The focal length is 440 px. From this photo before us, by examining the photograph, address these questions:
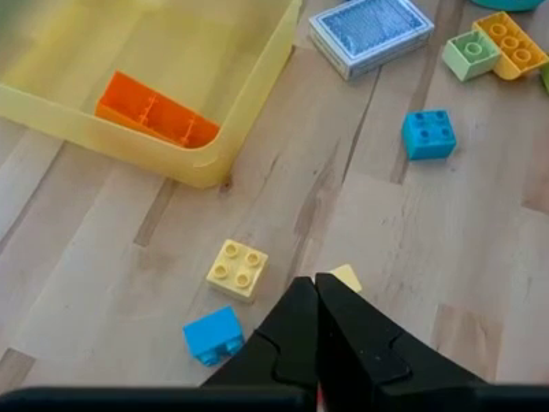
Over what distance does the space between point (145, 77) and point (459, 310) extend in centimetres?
31.6

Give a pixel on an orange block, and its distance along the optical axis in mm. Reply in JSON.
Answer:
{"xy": [154, 108], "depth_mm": 317}

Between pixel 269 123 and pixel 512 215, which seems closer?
pixel 512 215

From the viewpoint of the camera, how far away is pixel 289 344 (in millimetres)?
69

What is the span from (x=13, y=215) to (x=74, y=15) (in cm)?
21.3

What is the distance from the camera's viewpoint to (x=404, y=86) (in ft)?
1.258

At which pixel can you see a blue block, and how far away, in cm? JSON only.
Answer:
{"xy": [212, 334], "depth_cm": 26.3}

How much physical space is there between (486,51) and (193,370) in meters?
0.340

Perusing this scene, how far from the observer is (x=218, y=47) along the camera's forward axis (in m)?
0.407

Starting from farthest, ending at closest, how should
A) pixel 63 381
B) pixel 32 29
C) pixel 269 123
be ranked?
1. pixel 32 29
2. pixel 269 123
3. pixel 63 381

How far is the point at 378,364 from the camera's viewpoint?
6.3cm

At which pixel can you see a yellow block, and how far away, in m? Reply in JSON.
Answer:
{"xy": [240, 266], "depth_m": 0.294}

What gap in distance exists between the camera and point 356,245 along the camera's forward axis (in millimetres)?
320

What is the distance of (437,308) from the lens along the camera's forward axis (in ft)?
0.982

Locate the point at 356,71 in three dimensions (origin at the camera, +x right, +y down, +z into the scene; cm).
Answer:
(7.1, -11.5, 38.3)

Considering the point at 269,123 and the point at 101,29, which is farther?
the point at 101,29

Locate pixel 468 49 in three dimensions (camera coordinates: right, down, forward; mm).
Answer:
(163, -131, 374)

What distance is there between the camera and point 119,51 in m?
0.408

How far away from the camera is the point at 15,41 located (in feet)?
1.343

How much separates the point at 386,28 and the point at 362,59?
4.5 centimetres
